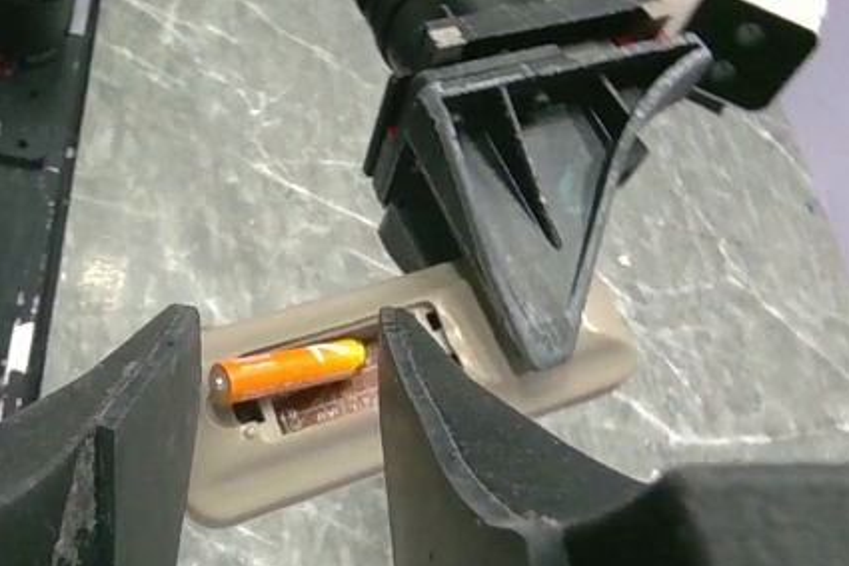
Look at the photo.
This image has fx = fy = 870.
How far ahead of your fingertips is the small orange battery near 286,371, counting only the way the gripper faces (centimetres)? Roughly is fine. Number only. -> 3
